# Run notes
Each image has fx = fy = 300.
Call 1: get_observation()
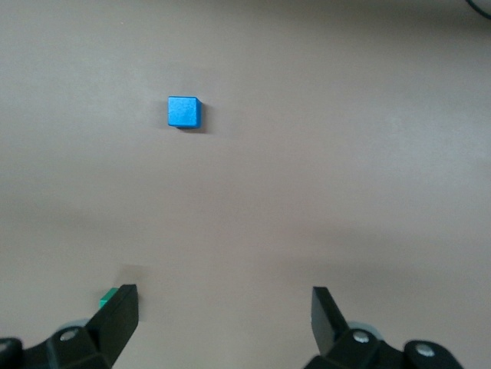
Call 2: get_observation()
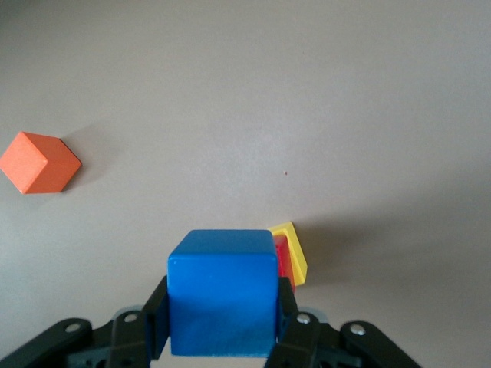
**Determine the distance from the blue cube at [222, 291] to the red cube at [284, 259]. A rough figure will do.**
About 102 millimeters

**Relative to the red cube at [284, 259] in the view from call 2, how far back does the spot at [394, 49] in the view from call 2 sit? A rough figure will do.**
About 45 millimeters

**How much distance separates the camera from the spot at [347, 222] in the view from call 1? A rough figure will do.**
About 576 millimeters

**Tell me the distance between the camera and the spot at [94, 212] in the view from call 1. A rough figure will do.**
About 578 millimeters

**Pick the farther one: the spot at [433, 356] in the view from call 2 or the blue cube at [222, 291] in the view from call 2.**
The spot at [433, 356] in the view from call 2

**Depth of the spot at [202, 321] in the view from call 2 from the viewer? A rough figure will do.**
About 137 millimeters

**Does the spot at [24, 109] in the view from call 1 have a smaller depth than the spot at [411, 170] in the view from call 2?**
No

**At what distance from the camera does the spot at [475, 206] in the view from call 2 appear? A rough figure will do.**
About 261 millimeters

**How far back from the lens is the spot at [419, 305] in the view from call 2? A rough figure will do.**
About 272 millimeters

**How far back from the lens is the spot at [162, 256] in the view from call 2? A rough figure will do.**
About 335 millimeters

